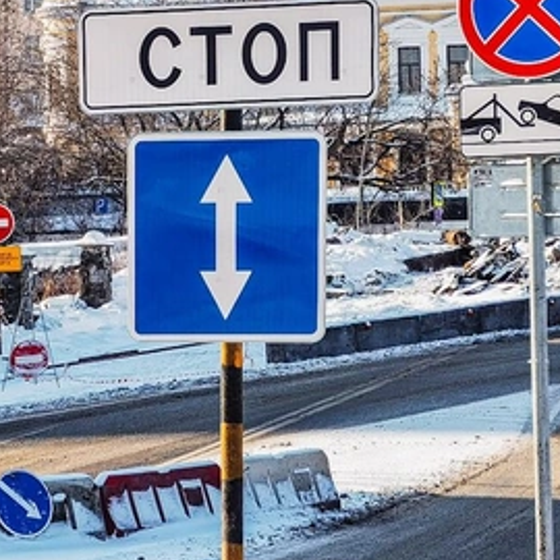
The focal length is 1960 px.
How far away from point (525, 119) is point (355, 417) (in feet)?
54.4

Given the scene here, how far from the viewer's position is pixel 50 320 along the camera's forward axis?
37.2 metres

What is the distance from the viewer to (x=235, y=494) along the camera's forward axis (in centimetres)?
587

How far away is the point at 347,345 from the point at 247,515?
15793 millimetres

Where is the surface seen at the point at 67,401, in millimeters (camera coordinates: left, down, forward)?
(2898, 1654, 26696)

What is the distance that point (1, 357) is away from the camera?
106ft

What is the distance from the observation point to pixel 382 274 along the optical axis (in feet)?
160

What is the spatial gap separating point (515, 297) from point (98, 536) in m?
20.9

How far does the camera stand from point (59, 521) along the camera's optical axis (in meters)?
15.7

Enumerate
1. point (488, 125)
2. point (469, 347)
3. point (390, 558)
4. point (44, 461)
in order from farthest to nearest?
point (469, 347) > point (44, 461) > point (390, 558) > point (488, 125)

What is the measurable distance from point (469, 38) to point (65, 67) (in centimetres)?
4875

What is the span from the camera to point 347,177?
59.3m

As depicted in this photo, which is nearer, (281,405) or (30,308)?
(281,405)

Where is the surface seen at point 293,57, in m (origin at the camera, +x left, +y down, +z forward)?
(-0.04, -0.65, 5.72)

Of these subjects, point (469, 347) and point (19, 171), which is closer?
point (469, 347)

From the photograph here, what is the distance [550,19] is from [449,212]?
60.8 metres

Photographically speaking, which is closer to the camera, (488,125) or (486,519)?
(488,125)

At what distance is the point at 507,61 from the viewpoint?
780 centimetres

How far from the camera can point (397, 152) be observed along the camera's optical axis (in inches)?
2599

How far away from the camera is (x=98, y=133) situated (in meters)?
53.4

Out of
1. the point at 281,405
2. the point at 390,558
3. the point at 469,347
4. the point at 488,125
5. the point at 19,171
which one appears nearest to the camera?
the point at 488,125

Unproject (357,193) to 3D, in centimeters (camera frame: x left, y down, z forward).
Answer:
(-244, -270, 6149)

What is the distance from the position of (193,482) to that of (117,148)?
123 feet
